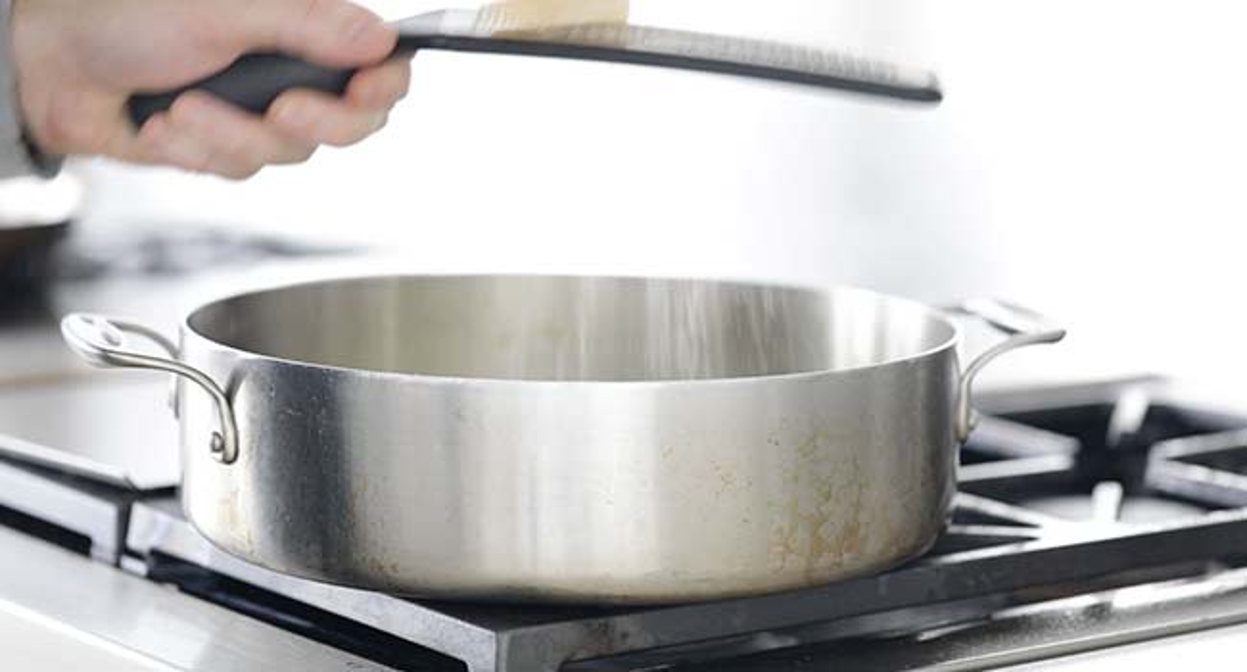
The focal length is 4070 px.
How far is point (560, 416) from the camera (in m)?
1.544
